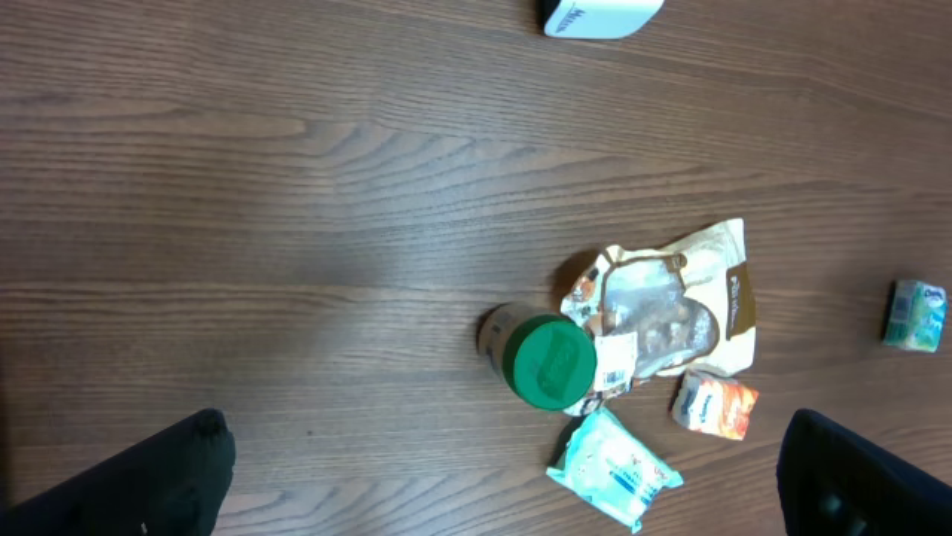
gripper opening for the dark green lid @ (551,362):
6.8cm
